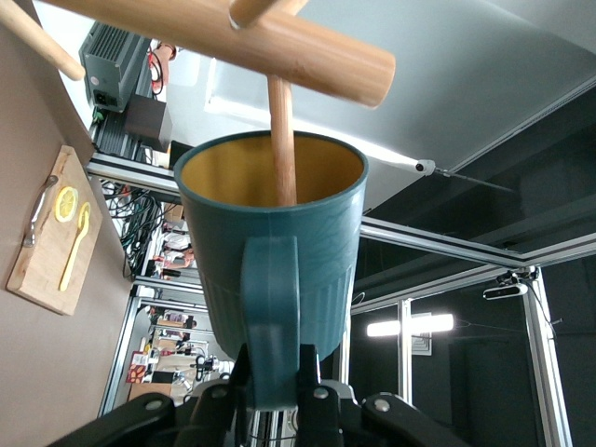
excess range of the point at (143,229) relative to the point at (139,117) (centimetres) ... 78.8
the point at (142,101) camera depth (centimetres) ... 75.2
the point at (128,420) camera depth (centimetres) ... 10.1
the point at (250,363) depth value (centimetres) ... 12.8
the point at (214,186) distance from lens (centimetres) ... 17.2
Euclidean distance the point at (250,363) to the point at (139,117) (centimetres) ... 75.4
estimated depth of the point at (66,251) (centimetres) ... 65.8
